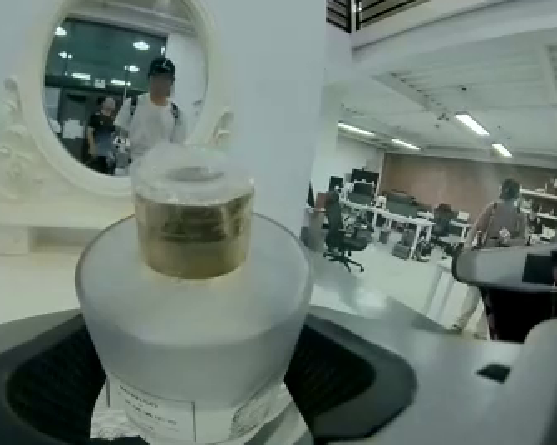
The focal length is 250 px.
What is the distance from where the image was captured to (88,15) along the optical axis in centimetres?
38.0

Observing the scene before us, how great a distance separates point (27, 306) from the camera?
0.269m

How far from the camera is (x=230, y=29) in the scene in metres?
0.610

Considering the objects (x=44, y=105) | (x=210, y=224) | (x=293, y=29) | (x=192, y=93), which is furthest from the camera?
(x=293, y=29)

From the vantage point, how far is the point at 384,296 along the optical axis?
3.233 m

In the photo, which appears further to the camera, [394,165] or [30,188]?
[394,165]

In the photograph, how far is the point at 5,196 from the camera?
36.6cm

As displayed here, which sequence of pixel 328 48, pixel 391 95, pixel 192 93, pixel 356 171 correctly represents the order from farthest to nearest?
pixel 356 171 > pixel 391 95 > pixel 328 48 > pixel 192 93

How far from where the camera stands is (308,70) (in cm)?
83.4

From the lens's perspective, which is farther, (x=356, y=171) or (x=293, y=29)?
(x=356, y=171)

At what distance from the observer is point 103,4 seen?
15.38 inches

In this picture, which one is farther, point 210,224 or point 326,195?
point 326,195

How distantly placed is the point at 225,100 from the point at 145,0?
0.372 m

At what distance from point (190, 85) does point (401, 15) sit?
9.160 feet

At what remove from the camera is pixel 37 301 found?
0.947 ft

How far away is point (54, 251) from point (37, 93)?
0.398 metres

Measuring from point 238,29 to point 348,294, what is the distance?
297.8 cm

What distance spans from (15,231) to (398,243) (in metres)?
5.997

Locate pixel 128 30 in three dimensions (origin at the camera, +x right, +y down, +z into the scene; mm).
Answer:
(-365, -517, 465)

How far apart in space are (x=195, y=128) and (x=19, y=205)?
0.516 m

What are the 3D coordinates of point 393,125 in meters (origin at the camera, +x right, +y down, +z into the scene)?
(2.471, -1.913, 5.117)

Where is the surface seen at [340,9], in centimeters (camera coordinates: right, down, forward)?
(93.8, -249.9, 252.6)

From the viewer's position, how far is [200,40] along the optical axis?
57.7 centimetres
